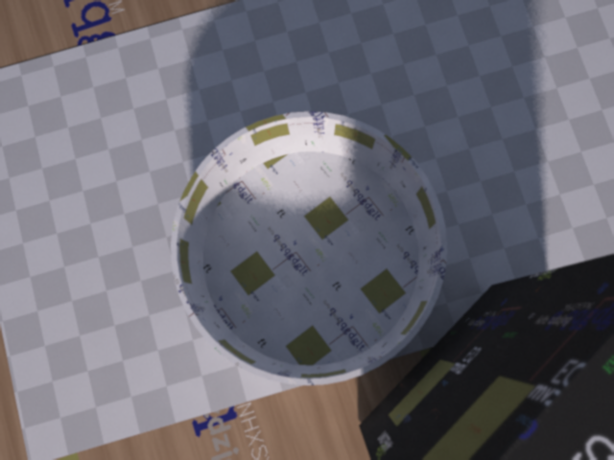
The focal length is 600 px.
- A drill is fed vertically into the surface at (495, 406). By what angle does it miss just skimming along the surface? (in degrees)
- 0°
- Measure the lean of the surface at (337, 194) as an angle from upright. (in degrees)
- 90°
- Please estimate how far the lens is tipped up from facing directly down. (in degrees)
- 9°
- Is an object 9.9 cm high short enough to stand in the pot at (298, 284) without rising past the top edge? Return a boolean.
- false
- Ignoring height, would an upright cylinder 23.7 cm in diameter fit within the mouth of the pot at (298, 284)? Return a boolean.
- false
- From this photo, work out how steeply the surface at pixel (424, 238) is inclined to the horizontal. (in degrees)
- 84°
